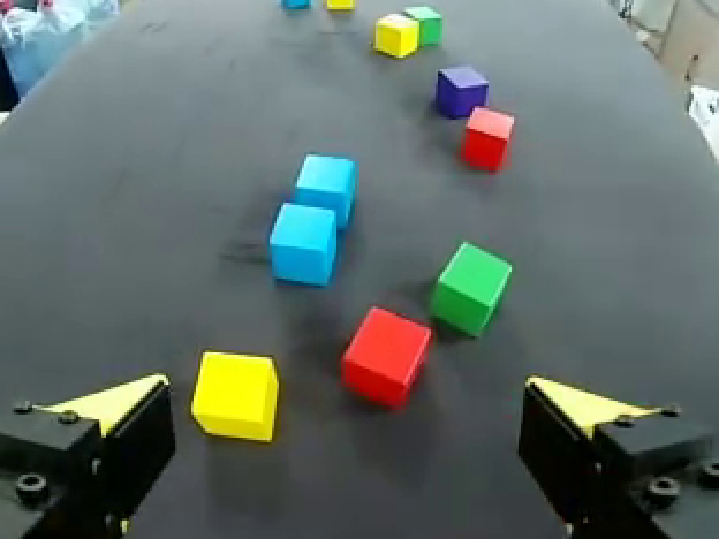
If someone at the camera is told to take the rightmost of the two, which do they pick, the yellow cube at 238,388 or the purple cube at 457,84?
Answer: The purple cube
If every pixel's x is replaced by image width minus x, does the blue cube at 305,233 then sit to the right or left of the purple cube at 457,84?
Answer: Right
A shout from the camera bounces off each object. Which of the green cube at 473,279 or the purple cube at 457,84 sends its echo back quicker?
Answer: The green cube
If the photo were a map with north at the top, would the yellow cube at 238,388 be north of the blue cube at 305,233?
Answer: No
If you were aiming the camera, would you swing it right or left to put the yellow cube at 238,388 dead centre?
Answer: Left
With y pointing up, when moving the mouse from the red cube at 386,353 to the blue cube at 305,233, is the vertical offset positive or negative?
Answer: Positive
